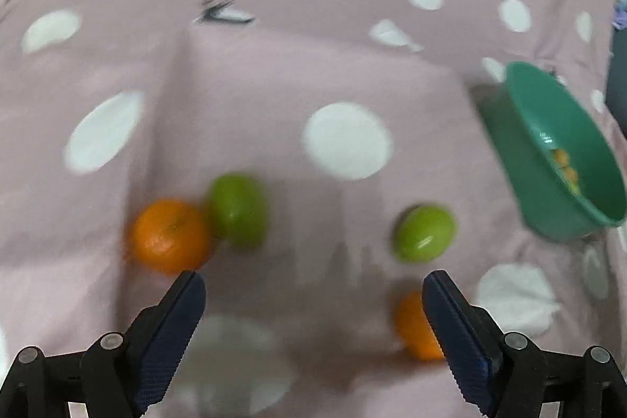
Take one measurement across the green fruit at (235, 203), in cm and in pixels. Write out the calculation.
Physical span ≈ 4.4 cm
Opposite edges: (235, 172), (235, 247)
Span in pixels = 247 - 172 = 75 px
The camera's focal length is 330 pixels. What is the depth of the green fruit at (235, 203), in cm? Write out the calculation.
Distance from the camera = focal length * physical span / span in pixels = 330 * 4.4 / 75 = 19.4 cm
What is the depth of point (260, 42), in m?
0.269
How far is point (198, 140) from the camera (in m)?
0.223
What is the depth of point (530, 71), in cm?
30.4
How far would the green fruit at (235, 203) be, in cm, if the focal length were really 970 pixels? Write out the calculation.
Distance from the camera = focal length * physical span / span in pixels = 970 * 4.4 / 75 = 56.9 cm
